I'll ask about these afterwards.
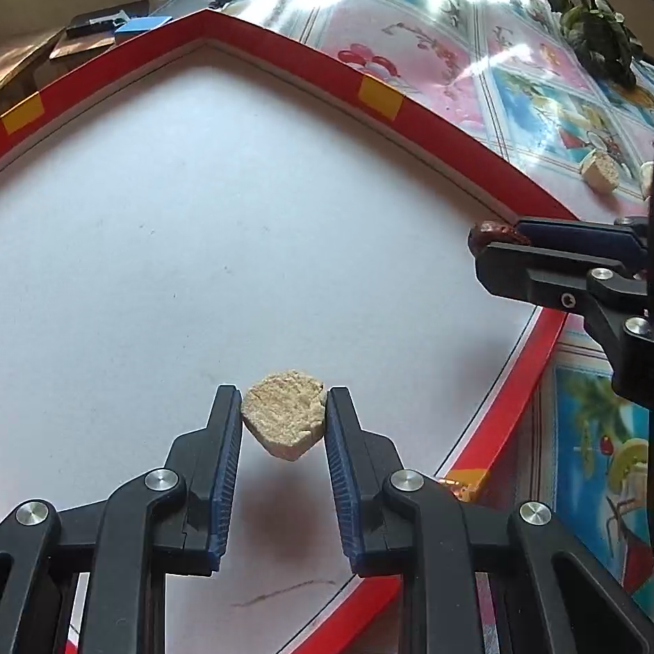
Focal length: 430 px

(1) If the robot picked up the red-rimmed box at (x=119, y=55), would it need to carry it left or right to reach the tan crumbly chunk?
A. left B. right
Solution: B
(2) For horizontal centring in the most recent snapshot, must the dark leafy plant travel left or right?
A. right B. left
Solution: B
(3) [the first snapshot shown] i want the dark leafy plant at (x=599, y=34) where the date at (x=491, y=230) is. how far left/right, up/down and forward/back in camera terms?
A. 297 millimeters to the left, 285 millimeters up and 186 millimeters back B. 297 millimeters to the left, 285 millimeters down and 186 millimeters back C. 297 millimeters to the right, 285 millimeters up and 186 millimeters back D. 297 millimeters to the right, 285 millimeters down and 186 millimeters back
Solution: B
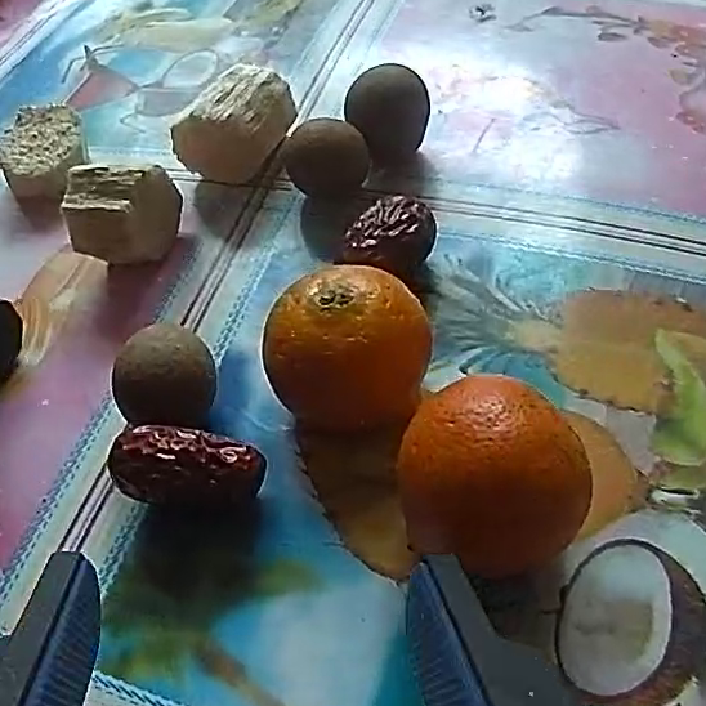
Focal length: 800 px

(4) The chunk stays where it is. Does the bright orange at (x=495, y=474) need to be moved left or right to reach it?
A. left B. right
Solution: A
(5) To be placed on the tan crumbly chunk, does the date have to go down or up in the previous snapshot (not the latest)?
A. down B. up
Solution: A
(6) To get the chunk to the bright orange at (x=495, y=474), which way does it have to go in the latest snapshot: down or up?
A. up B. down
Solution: B
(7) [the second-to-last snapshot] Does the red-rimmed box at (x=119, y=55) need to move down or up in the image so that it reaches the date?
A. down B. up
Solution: A
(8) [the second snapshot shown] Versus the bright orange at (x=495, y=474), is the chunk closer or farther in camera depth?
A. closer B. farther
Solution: B
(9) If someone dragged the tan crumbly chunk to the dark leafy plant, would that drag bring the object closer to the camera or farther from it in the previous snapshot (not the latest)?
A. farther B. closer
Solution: A
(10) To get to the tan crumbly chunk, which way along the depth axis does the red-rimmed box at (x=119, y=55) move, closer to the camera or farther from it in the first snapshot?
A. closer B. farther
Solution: A
